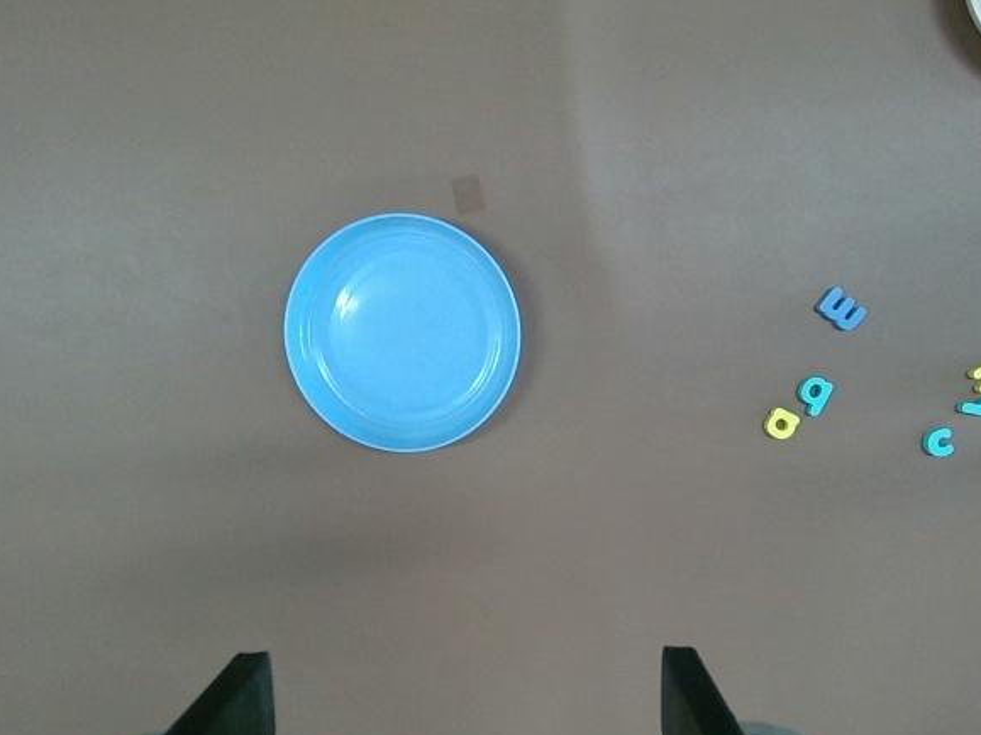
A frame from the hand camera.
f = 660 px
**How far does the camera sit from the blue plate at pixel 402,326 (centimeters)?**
56.2 centimeters

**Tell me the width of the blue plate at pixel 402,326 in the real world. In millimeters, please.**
195 millimeters

